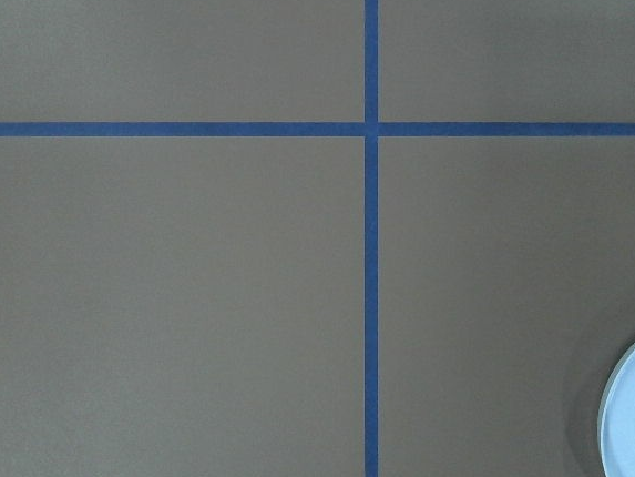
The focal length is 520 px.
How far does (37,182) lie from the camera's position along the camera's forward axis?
0.37 m

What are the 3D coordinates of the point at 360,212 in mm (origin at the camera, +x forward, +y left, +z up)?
(372, -31, 19)

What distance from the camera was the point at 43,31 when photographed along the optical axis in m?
0.36

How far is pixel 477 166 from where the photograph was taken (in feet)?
1.22

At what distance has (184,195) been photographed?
37.0 cm

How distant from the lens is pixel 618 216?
373 millimetres

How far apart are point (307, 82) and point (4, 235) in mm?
244

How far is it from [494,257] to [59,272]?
314mm

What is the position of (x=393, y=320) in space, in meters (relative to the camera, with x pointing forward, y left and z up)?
(0.375, -0.055, -0.059)

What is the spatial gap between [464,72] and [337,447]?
0.939 feet

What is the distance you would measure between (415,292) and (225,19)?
0.24 meters

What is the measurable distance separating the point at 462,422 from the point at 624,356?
12.1cm

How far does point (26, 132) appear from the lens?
366 millimetres

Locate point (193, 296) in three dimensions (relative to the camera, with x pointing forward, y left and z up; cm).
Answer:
(37.2, 9.0, -4.2)

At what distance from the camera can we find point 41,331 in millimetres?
371

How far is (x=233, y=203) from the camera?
0.37 metres

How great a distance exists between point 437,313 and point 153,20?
0.959 ft

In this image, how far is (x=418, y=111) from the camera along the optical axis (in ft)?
1.21
